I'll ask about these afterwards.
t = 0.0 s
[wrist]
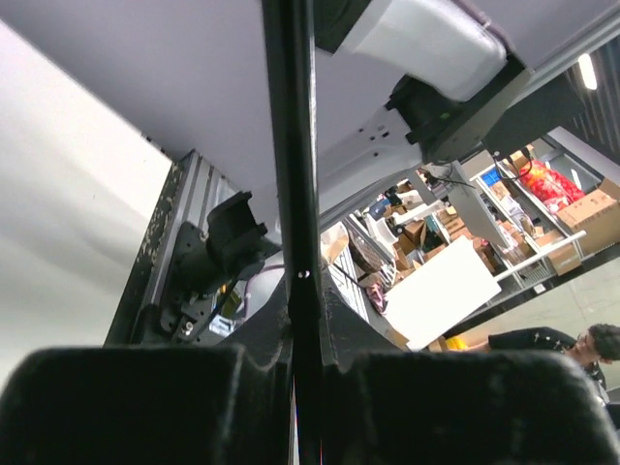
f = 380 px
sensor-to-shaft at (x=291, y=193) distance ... 3.2 inches
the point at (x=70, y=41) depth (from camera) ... 22.8 inches
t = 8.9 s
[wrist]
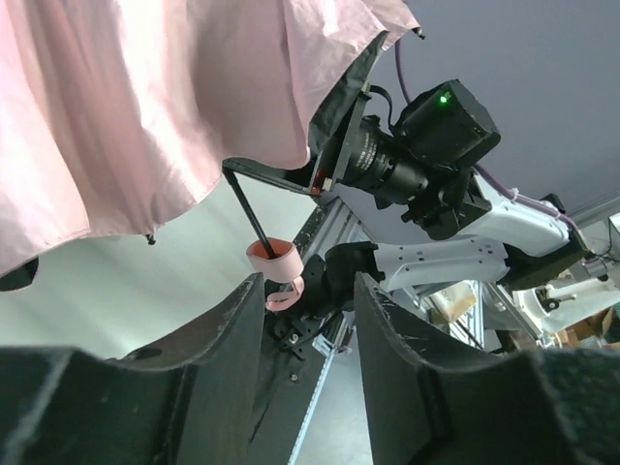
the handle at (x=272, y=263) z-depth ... 11.5 inches
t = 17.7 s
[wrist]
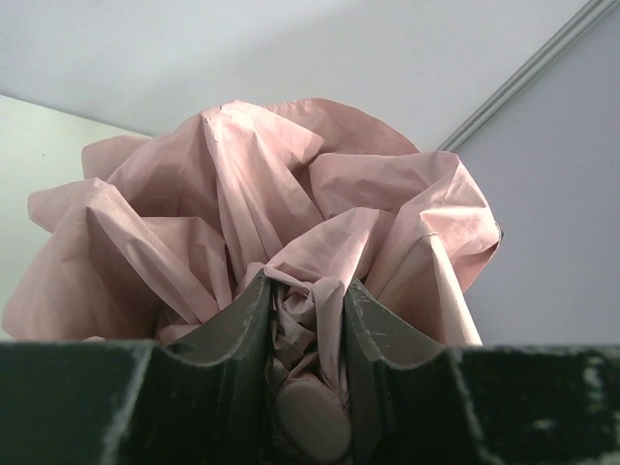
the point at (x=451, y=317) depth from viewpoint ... 5.2 inches
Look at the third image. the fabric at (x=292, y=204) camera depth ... 7.5 inches
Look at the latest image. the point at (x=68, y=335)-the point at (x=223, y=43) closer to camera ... the point at (x=68, y=335)
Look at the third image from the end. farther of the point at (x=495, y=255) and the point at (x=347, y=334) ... the point at (x=495, y=255)
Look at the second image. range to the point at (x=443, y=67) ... 25.4 inches
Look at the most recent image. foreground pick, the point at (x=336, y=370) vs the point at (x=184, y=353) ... the point at (x=184, y=353)
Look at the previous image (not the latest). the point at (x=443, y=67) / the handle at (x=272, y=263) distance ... 20.9 inches
